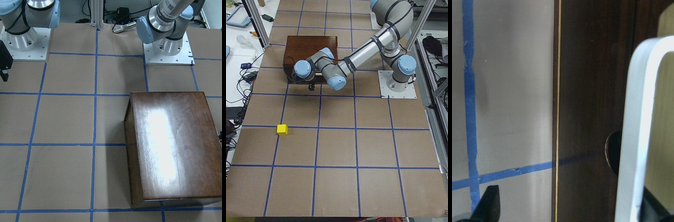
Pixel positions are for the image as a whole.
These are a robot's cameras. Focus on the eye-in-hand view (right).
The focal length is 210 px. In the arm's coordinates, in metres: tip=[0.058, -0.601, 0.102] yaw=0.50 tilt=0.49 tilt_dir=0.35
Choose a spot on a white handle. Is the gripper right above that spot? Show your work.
White handle: at (638, 116)
Going straight down, the gripper lands at: (514, 145)
Gap right in the image ≈ 0.027 m
Gap up in the image ≈ 0.059 m
Image right, in the arm's axes = (cos(yaw), sin(yaw)) = (cos(0.50), sin(0.50)) = (0.878, 0.479)
Image up, in the arm's axes = (-sin(yaw), cos(yaw)) = (-0.479, 0.878)
Move = gap right · image right + gap up · image up = 0.027 · (0.878, 0.479) + 0.059 · (-0.479, 0.878) = (-0.005, 0.065) m
New position = tip + move = (0.058, -0.601) + (-0.005, 0.065) = (0.053, -0.536) m
Length of the move = √((-0.005)² + 0.065²) = 0.065 m
Lined up (within 0.02 m)? 0.065 ≥ 0.02, so no
